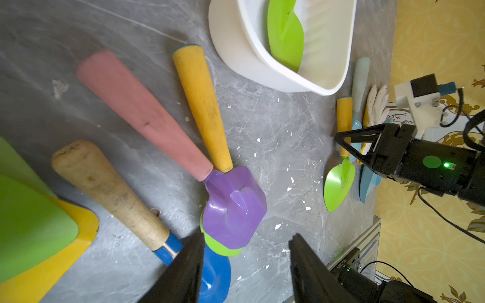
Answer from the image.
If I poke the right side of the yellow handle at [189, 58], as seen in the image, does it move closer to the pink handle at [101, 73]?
yes
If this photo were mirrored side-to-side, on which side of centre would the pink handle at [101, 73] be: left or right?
right
